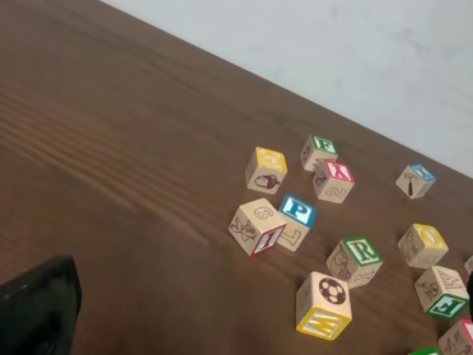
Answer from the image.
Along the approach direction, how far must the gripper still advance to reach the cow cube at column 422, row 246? ~23.2 cm
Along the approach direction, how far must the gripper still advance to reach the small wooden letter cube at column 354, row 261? ~18.1 cm
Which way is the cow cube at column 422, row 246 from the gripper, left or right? right
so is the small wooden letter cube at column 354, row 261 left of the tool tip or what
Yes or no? no
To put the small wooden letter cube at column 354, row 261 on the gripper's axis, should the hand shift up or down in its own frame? down
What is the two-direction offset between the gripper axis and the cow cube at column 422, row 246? right by 14.3 cm; down by 19.3 cm
